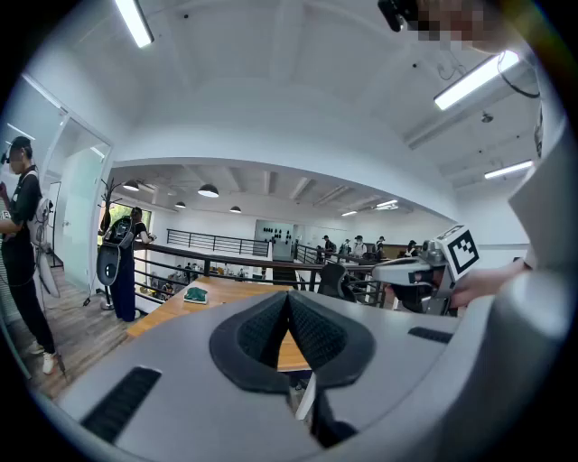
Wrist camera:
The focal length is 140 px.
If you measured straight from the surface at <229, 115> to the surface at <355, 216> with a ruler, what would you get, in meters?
about 7.37m
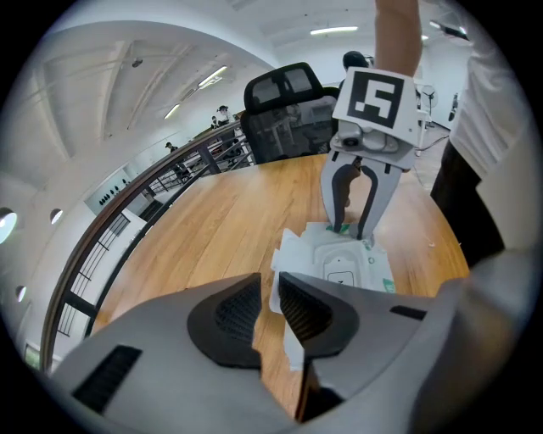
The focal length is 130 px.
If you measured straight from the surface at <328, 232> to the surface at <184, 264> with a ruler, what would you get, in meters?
about 0.32m
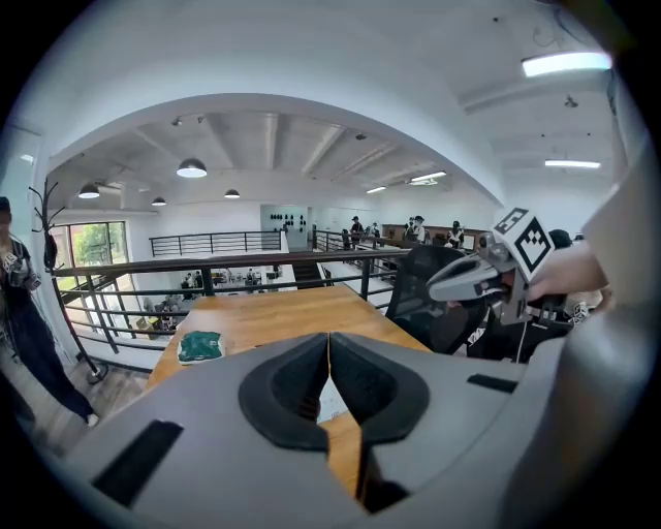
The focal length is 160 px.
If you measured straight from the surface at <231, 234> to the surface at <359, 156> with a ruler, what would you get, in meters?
about 5.94m
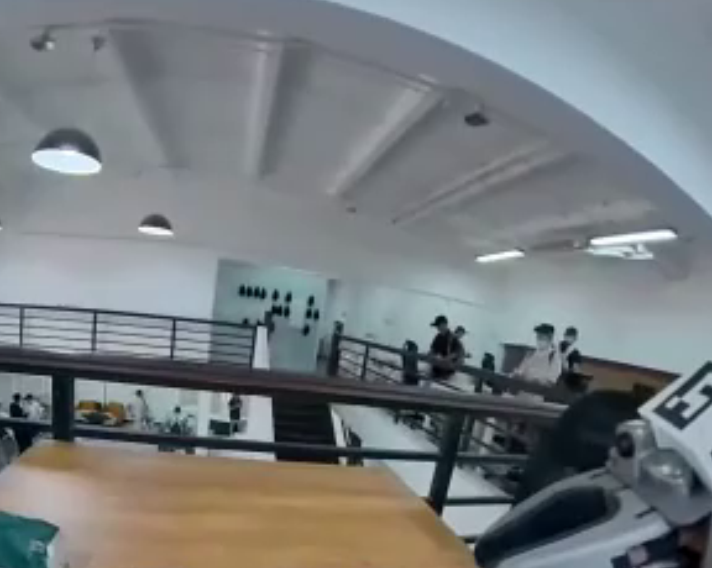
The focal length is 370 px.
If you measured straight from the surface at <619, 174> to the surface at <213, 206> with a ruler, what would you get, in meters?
about 6.07m
